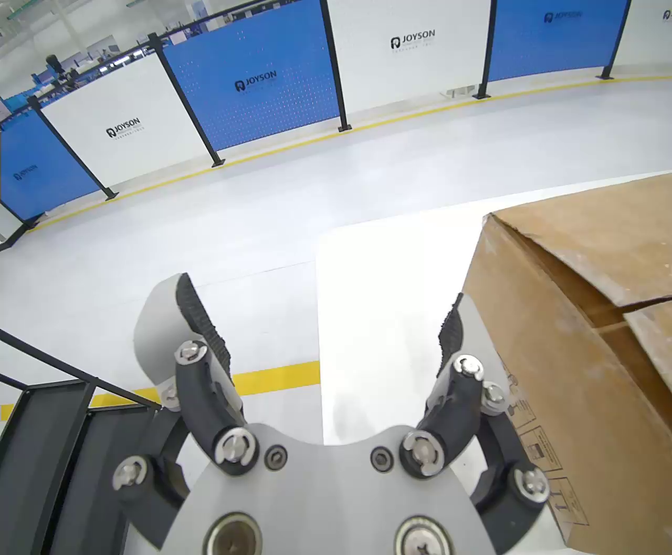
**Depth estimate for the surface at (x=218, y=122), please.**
8.2 ft.

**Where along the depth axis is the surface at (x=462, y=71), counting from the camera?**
7.7 ft.

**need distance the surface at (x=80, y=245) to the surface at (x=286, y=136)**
7.6 ft.

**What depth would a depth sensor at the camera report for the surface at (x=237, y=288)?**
4.8 ft.

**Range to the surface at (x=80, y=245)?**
7.3 ft.

